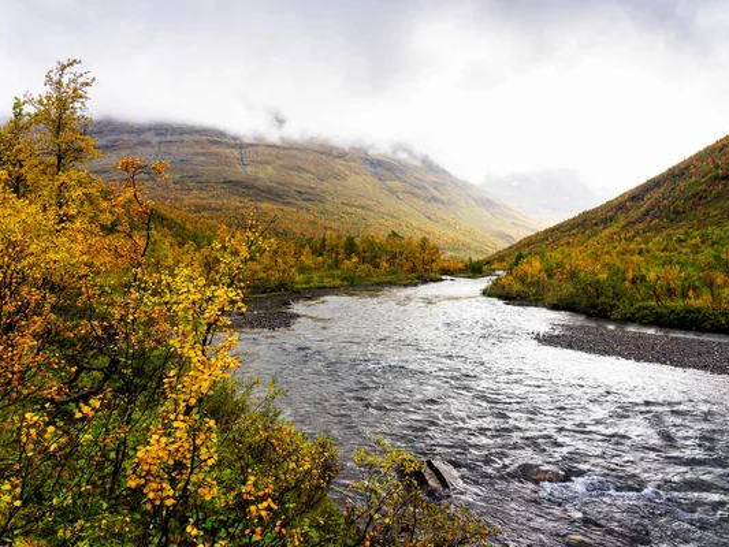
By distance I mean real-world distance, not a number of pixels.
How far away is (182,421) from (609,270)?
213 feet

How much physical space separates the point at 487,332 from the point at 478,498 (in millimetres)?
32566

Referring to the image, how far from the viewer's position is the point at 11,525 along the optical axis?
22.3 ft

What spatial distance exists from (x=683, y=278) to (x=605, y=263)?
15113 millimetres

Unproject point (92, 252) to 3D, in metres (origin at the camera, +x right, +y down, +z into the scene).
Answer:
(-9.95, -0.76, 15.10)

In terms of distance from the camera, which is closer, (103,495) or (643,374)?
(103,495)

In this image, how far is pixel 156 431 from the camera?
635 cm

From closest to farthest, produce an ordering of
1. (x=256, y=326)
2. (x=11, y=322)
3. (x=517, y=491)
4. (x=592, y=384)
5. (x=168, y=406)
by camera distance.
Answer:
(x=168, y=406), (x=11, y=322), (x=517, y=491), (x=592, y=384), (x=256, y=326)

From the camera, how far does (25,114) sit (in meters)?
23.5

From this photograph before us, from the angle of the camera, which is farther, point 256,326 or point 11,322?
point 256,326

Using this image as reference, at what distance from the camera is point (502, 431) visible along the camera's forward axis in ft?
62.3

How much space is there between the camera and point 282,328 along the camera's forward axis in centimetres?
4627

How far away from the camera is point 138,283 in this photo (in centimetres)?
1113

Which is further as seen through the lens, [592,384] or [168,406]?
[592,384]

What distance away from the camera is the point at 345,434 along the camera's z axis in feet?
60.3

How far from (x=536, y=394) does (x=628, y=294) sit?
38.2 m

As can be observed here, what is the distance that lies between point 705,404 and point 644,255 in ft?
182

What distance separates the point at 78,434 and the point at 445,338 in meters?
36.9

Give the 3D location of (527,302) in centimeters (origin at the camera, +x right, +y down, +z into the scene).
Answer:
(3097, 565, 7544)

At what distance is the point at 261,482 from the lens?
8.29 m

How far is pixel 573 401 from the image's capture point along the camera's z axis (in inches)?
903

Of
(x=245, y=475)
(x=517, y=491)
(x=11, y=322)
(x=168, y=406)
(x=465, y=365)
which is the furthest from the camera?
(x=465, y=365)

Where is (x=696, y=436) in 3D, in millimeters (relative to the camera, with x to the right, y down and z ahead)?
(15027, 7399, 17689)
